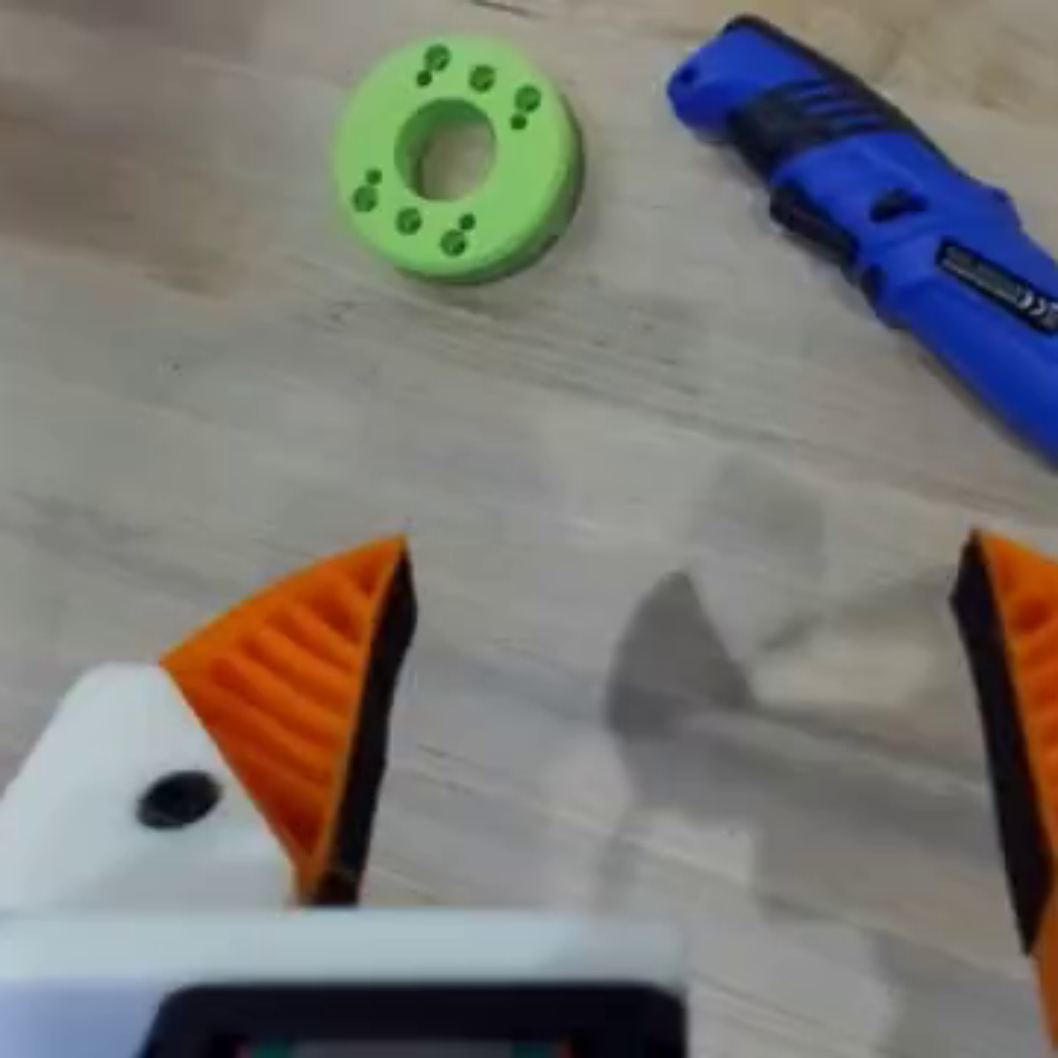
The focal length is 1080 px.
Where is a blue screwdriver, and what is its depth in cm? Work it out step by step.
Pixel: (883, 207)
Edge pixels: (914, 335), (1019, 220)
Size in the image = √((1019 - 914)² + (335 - 220)²) = 156 px
Physical size ≈ 4.9 cm
Distance = focal length × physical size / size in the image = 1080 × 4.9 / 156 = 33.9 cm
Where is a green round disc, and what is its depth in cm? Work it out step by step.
Pixel: (454, 77)
Edge pixels: (369, 74), (544, 248)
Size in the image = √((544 - 369)² + (248 - 74)²) = 247 px
Physical size ≈ 9.1 cm
Distance = focal length × physical size / size in the image = 1080 × 9.1 / 247 = 39.8 cm
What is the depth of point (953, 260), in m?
0.332
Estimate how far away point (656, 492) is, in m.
0.384
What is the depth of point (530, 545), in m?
0.390
